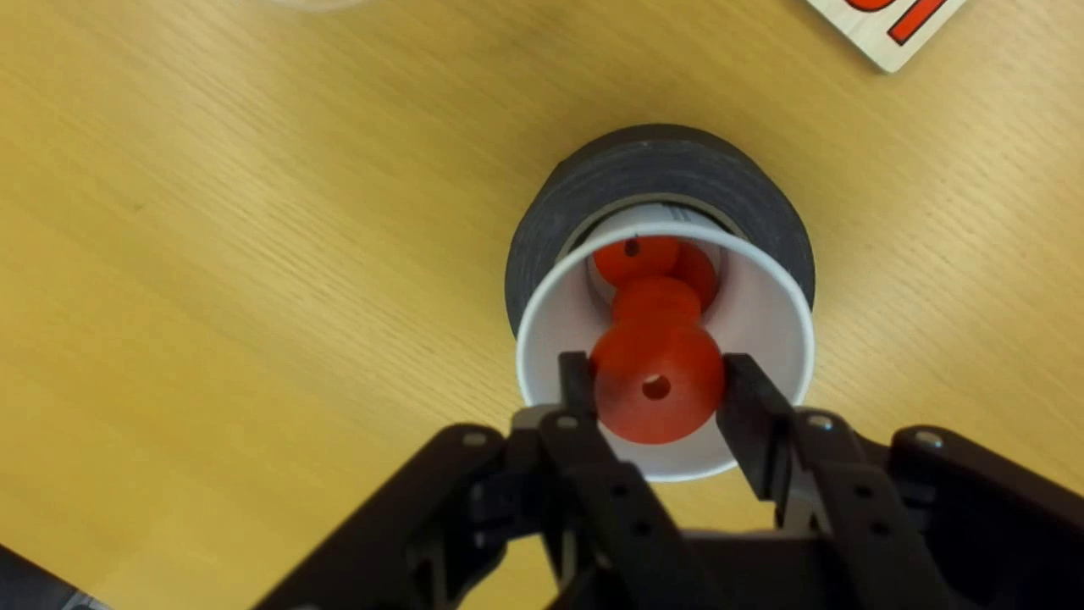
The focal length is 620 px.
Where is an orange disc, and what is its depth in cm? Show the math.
Position in the image: (656, 358)
Opposite edges: (653, 322), (664, 442)
Apparent size = sqrt((664 - 653)^2 + (442 - 322)^2) = 121 px
Real size ≈ 3.3 cm
Distance = focal length * real size / apparent size = 620 * 3.3 / 121 = 16.9 cm
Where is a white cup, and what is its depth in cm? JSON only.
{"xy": [758, 323], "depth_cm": 21.1}
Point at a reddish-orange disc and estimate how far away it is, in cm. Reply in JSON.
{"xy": [694, 269], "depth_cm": 23.2}
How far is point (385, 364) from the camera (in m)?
0.334
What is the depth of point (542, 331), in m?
0.203
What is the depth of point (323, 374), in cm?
34.2
